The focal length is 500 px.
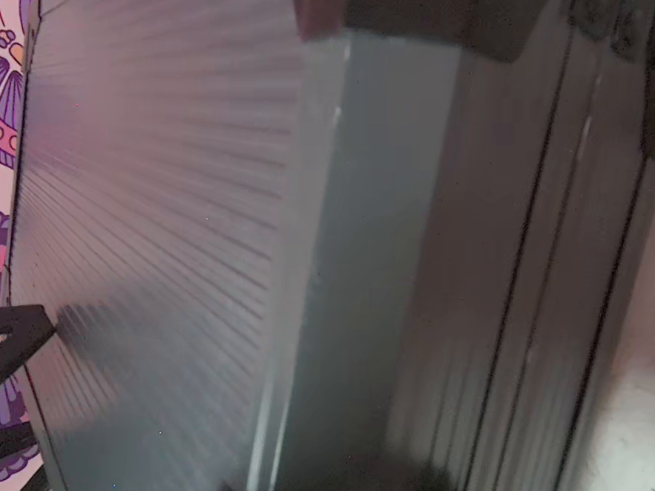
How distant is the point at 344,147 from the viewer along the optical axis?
6.5 centimetres

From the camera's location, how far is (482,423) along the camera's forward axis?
0.291ft

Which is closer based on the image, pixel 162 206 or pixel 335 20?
pixel 335 20

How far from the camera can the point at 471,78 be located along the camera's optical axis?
0.215 feet

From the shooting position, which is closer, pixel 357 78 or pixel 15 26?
pixel 357 78

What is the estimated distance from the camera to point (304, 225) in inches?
2.69

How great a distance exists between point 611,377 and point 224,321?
0.104m

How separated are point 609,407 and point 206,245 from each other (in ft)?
0.366

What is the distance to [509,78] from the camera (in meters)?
0.071

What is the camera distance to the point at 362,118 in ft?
0.212

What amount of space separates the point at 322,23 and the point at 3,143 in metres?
0.551

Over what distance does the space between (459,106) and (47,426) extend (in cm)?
21.8

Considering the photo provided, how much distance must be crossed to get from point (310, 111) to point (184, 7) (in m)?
0.073

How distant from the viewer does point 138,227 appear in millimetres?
137

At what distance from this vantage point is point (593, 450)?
13.4 cm

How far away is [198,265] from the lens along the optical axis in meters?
0.106

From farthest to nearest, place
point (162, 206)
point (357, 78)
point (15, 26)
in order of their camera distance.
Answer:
1. point (15, 26)
2. point (162, 206)
3. point (357, 78)

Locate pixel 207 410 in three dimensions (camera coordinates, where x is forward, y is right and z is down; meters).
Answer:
(0.098, -0.023, 0.030)

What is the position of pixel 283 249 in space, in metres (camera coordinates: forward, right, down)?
(0.071, -0.006, 0.001)

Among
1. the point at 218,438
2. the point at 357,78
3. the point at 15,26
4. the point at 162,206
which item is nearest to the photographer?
the point at 357,78

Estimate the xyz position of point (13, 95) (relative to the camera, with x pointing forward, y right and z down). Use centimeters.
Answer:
(50.0, -31.0, -13.8)

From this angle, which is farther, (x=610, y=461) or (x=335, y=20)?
(x=610, y=461)
